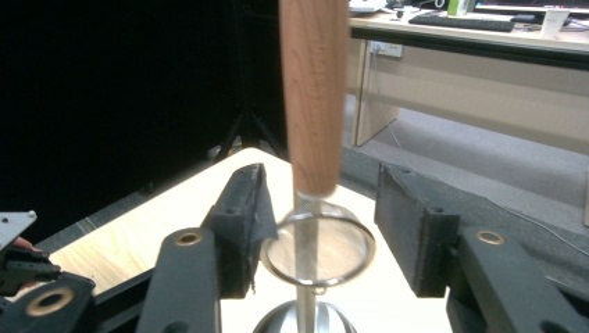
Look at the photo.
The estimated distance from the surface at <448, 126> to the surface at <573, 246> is 1.13 m.
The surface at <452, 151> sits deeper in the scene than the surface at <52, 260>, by 1.54 m.
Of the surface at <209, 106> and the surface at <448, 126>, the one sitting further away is the surface at <448, 126>.
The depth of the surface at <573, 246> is 1.35 m.
